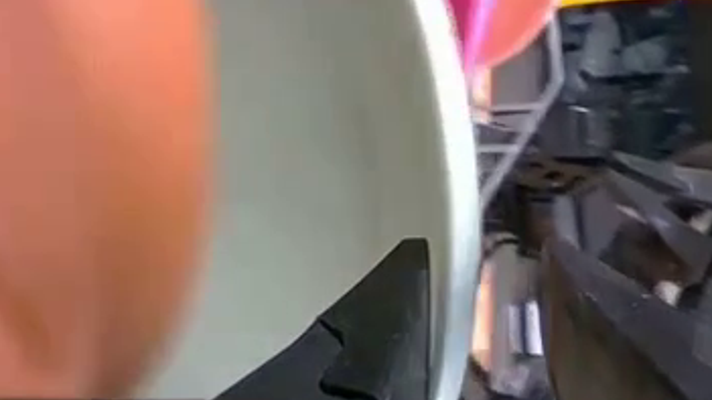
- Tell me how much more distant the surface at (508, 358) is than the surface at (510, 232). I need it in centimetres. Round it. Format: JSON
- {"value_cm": 11}
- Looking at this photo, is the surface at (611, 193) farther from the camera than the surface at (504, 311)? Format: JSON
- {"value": false}
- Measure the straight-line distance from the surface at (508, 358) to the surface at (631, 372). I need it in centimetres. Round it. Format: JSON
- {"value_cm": 70}
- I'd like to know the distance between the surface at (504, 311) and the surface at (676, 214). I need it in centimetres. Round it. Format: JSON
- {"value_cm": 35}
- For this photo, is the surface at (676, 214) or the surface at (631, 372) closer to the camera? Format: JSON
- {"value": "surface at (631, 372)"}
